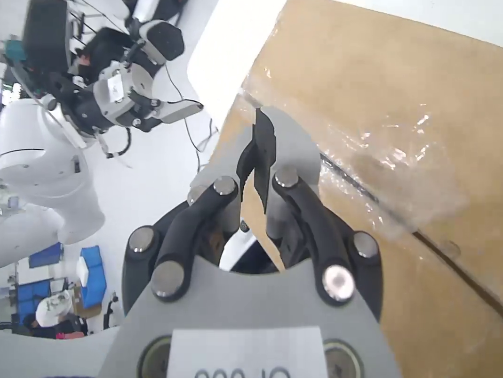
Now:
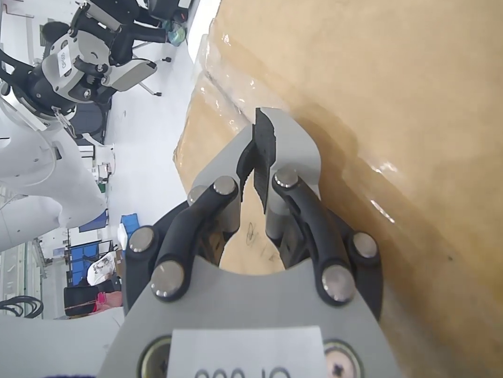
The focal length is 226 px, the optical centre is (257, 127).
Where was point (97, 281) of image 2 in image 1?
[48, 323]
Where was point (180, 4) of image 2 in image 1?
hidden
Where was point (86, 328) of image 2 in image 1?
[86, 345]
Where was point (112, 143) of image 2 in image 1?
hidden
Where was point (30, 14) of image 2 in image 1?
out of view
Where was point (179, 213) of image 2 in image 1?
on the gripper
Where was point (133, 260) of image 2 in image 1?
on the gripper
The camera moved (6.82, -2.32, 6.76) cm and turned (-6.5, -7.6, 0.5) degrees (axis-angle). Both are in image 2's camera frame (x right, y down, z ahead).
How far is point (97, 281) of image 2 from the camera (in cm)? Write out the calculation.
Match in image 1: (48, 323)
Lens distortion: too large to triangulate
Depth ≈ 274.0 cm
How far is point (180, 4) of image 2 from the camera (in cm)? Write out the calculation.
Match in image 1: hidden, so can't triangulate
Depth ≈ 199.3 cm
